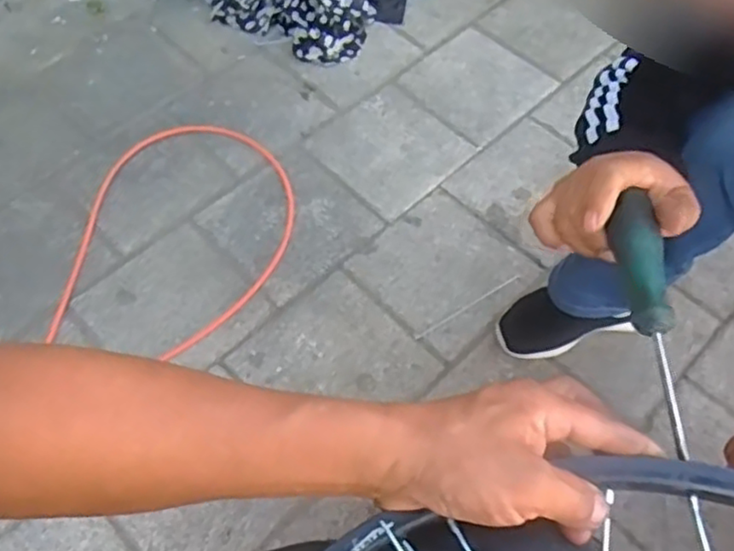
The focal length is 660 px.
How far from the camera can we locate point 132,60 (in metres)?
1.302

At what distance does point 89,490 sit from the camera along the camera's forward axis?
0.309 meters

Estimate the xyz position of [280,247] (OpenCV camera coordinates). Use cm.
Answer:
(-14.1, -4.5, 106.8)

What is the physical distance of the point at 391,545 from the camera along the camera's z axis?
1.174ft

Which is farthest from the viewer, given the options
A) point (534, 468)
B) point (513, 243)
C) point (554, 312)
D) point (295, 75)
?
point (295, 75)

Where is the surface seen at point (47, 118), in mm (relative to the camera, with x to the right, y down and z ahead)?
(-600, -293, 1203)

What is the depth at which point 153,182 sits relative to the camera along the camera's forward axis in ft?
3.723

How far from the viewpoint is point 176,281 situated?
3.362 ft

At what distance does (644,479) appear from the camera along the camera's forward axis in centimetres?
37.3

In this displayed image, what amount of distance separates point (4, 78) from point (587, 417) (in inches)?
49.87

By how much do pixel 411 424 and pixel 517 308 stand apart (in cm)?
70.6

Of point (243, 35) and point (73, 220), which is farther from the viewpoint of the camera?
point (243, 35)

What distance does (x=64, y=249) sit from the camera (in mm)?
1032

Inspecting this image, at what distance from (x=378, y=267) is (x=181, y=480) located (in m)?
0.758

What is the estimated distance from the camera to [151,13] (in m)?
1.385

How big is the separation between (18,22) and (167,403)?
1.289m

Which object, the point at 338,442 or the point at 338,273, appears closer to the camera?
the point at 338,442

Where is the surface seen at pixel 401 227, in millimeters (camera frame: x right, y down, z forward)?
(57, -81, 1111)

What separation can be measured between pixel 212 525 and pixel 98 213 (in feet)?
1.792

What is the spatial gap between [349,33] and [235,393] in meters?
1.171

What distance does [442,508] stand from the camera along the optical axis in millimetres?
335

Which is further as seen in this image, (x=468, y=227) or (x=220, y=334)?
(x=468, y=227)

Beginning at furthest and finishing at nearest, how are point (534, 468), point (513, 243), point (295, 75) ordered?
point (295, 75) > point (513, 243) > point (534, 468)
